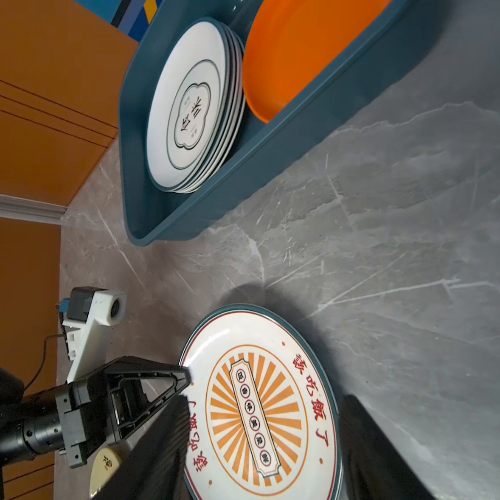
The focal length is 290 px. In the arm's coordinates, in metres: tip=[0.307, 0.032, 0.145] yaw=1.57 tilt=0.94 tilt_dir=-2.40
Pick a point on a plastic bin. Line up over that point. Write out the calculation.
Plastic bin: at (392, 45)
Where the gripper would land: (395, 352)
Gap right in the image: about 0.030 m
Gap up in the image: about 0.166 m
Image right, in the arm's axes = (cos(yaw), sin(yaw)) = (cos(1.57), sin(1.57)) = (0.001, 1.000)
Image up, in the arm's axes = (-sin(yaw), cos(yaw)) = (-1.000, 0.001)
Move = gap right * image right + gap up * image up = 0.030 * (0.001, 1.000) + 0.166 * (-1.000, 0.001) = (-0.166, 0.030) m
New position = tip + move = (0.307, 0.032) + (-0.166, 0.030) = (0.141, 0.062) m
Distance to move = sqrt((-0.166)^2 + 0.030^2) = 0.169 m
Lined up before the move (within 0.02 m)? 0.169 >= 0.02, so no
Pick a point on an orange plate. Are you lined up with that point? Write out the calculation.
Orange plate: at (301, 32)
Where the gripper would land: (395, 352)
Gap right in the image: about -0.051 m
Gap up in the image: about 0.251 m
Image right, in the arm's axes = (cos(yaw), sin(yaw)) = (cos(1.57), sin(1.57)) = (0.001, 1.000)
Image up, in the arm's axes = (-sin(yaw), cos(yaw)) = (-1.000, 0.001)
Move = gap right * image right + gap up * image up = -0.051 * (0.001, 1.000) + 0.251 * (-1.000, 0.001) = (-0.251, -0.051) m
New position = tip + move = (0.307, 0.032) + (-0.251, -0.051) = (0.056, -0.019) m
Distance to move = sqrt((-0.251)^2 + (-0.051)^2) = 0.256 m
Lined up (within 0.02 m)? 0.256 >= 0.02, so no
